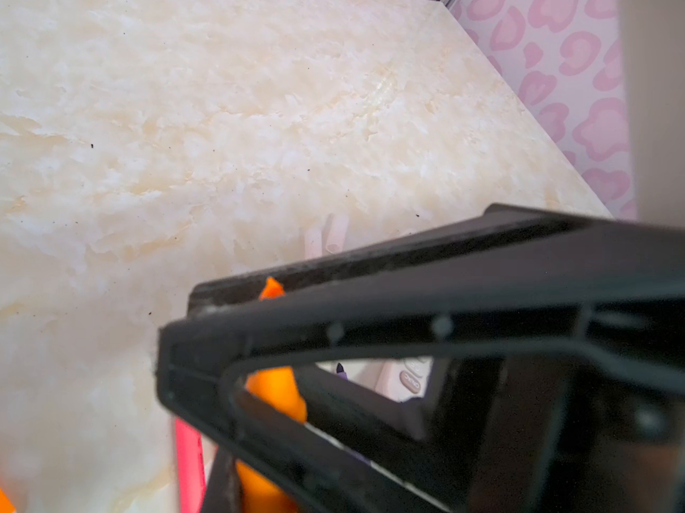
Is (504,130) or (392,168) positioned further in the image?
(504,130)

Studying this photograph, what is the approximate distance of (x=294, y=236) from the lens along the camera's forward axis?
1.048ft

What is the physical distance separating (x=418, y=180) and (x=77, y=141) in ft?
1.169

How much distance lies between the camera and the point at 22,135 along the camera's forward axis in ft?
0.755

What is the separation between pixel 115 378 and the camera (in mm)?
200

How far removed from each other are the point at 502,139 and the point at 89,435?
24.17 inches

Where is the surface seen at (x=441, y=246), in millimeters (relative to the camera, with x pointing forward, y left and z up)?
(79, -19, 2)

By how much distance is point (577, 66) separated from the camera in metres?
0.679

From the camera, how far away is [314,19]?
50.2cm

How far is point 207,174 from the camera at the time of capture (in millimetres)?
301

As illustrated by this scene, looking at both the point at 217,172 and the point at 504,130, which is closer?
the point at 217,172

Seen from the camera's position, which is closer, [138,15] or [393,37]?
[138,15]

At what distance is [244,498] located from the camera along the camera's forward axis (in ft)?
0.230

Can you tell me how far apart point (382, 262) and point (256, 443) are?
0.041 meters

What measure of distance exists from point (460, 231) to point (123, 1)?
1.457 feet

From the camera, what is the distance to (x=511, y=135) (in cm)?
61.2

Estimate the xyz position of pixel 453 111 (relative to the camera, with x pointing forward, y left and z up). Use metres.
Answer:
(0.565, -0.153, 0.198)
